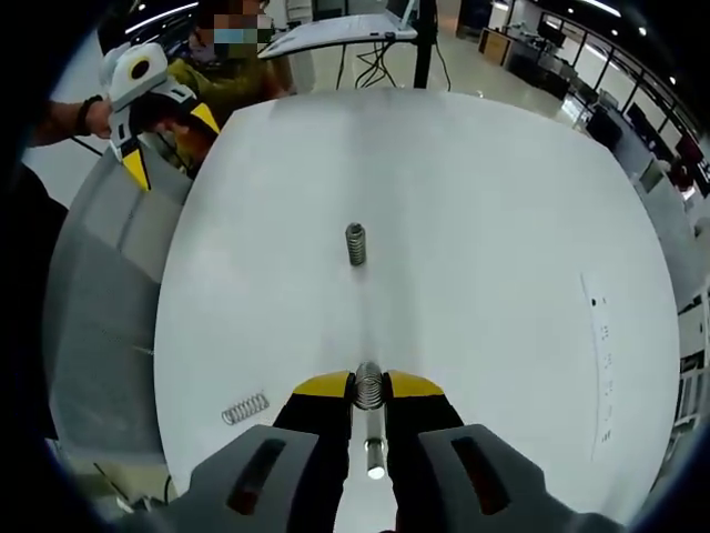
What is the depth value of the spot at (440, 344) in millimetres?

202

What is the depth value of the spot at (301, 300) in millimetres?

219

What is the depth value of the loose spring at (243, 406) in millimetres?

177

What is the depth value of the spot at (394, 126) in millimetres?

326

What is the depth value of the spot at (413, 184) in millimetres?

273

What is the depth value of the spot at (544, 319) in millimetres?

206

what is distance of the spot at (361, 414) to the camera
Use millimetres.

179

Tell me the distance between the camera and the spot at (486, 272). Use millimetres.

228

